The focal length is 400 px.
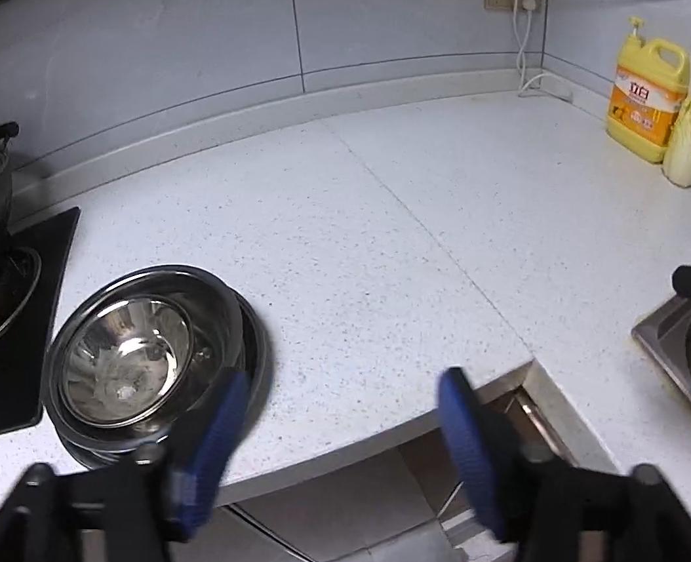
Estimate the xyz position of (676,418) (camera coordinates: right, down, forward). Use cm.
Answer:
(28.0, 12.0, 24.0)

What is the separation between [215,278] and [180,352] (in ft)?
0.224

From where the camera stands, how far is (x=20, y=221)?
1.787ft

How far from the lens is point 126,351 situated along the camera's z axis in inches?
12.29

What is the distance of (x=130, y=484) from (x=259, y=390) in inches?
9.78

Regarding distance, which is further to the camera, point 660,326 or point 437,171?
point 437,171

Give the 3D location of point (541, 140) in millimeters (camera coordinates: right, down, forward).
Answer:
(329, -233, 589)

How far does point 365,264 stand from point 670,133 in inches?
22.98

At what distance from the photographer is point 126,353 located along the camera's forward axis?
0.312 metres

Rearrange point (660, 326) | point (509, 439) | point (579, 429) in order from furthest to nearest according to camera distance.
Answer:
1. point (660, 326)
2. point (579, 429)
3. point (509, 439)

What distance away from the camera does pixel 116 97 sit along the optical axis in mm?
525

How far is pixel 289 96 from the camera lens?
64.7 centimetres

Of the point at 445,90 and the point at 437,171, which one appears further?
the point at 445,90

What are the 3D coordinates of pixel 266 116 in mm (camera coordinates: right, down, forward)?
(-136, -282, 643)

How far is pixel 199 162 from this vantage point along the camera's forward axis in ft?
1.961

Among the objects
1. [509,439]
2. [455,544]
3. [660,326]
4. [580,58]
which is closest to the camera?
[509,439]

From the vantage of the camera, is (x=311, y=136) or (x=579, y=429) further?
(x=311, y=136)

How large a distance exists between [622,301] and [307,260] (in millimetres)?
330

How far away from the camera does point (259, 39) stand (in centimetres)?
55.9

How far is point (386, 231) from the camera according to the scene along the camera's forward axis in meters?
0.437

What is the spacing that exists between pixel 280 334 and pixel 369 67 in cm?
54.9

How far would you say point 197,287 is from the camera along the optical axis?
0.323 m

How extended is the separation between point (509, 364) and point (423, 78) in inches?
23.88
